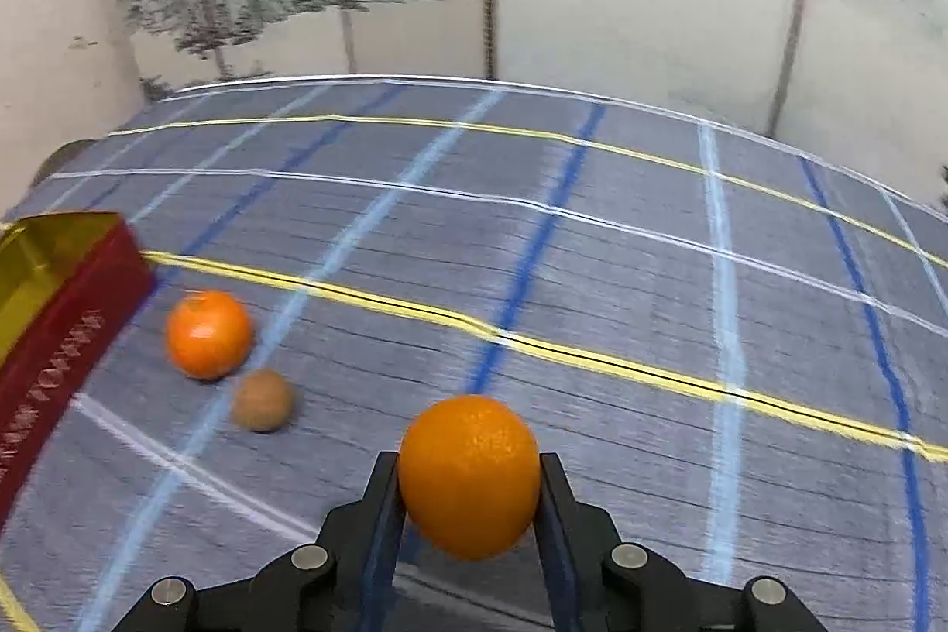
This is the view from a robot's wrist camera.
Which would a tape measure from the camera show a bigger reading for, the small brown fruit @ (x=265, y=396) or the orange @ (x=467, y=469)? The small brown fruit.
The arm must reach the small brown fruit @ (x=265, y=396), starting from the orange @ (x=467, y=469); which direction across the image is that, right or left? Left.
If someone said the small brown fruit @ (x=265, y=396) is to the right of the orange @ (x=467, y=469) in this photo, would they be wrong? Yes.
